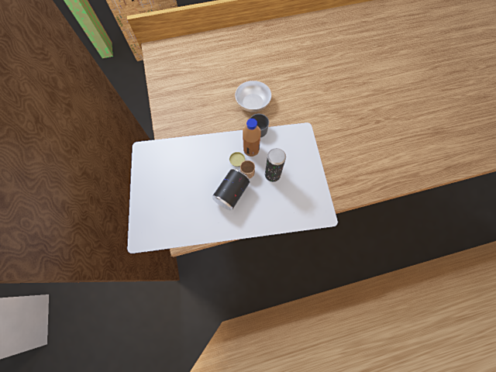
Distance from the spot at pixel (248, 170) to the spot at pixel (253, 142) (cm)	10 centimeters
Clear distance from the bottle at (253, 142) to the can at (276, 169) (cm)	7 centimeters
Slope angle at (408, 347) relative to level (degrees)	90°
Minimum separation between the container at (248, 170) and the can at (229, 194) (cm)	1 centimeter
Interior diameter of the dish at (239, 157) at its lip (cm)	5 centimeters
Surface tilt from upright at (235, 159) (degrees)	88°
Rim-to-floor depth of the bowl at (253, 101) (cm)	4 centimeters
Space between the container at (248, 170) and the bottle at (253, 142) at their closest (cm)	4 centimeters
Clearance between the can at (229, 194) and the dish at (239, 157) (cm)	3 centimeters
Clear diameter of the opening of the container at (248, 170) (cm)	4 centimeters
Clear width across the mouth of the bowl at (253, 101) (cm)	13 centimeters
